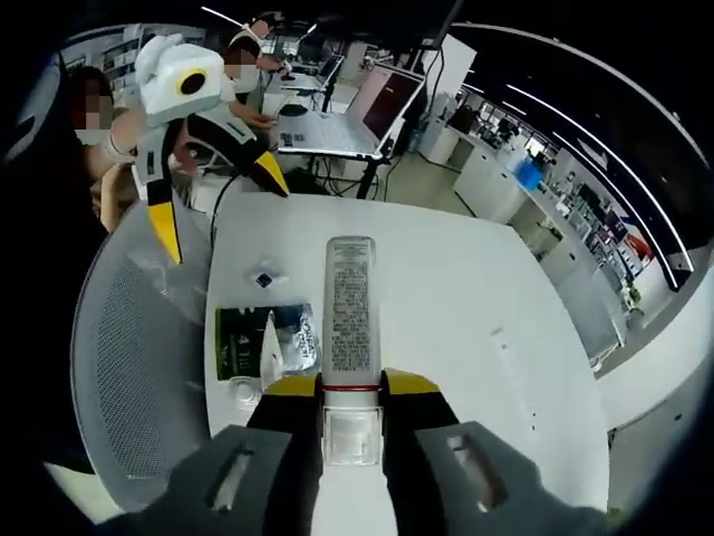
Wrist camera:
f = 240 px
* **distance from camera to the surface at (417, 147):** 3.40 m
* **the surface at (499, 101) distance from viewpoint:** 3.46 m
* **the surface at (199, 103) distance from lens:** 0.14 m
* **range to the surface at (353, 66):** 2.84 m
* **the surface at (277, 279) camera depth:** 0.39 m
